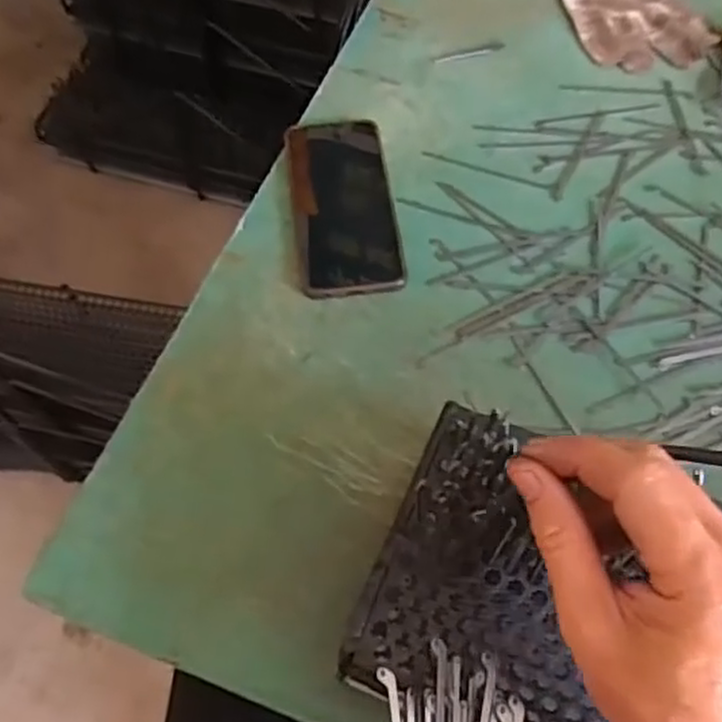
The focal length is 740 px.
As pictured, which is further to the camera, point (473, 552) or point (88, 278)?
point (88, 278)

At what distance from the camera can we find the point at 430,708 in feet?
1.019

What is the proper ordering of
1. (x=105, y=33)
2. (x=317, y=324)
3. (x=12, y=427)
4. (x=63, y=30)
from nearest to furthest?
(x=317, y=324) → (x=12, y=427) → (x=105, y=33) → (x=63, y=30)

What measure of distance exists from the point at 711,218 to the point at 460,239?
0.196m

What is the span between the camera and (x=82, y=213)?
1387 millimetres

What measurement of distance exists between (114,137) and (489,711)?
51.31 inches

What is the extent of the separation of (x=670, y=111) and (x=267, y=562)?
1.637 feet

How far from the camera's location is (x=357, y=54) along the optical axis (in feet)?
2.177

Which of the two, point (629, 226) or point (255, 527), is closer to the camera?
point (255, 527)

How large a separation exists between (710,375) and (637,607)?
310 millimetres

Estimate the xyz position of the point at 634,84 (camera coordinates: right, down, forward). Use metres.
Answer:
(0.238, -0.241, 0.646)

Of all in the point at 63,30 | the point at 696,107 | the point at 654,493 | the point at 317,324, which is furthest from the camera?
the point at 63,30

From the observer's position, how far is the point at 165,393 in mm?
502

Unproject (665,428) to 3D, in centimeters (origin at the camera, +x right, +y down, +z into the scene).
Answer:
(19.9, 4.4, 48.6)

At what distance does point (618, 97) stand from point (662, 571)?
0.520 meters

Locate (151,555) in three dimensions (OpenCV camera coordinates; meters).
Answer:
(-0.125, 0.116, 0.443)

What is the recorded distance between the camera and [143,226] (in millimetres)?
1409

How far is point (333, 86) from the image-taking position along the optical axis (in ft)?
2.114

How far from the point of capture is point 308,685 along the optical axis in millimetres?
415

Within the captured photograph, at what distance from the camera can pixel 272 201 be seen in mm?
581

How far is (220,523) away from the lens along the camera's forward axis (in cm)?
45.4

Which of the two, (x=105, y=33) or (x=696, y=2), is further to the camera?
(x=105, y=33)

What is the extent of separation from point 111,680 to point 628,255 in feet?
2.690
